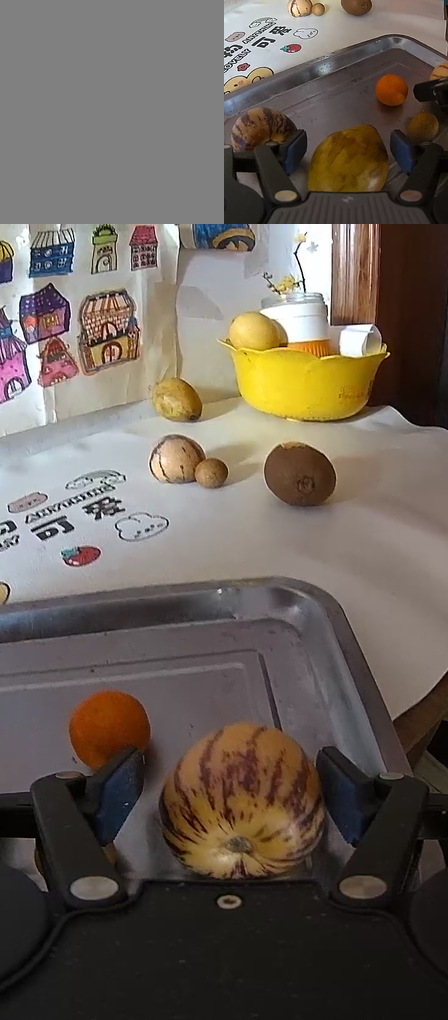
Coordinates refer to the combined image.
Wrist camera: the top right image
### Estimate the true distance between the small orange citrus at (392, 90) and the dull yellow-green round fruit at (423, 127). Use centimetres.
5.2 cm

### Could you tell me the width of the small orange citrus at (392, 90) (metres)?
0.034 m

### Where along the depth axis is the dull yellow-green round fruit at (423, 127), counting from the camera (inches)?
6.9 in

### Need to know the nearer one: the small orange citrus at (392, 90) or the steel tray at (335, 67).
the small orange citrus

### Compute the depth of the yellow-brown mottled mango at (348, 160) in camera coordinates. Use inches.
4.3 in

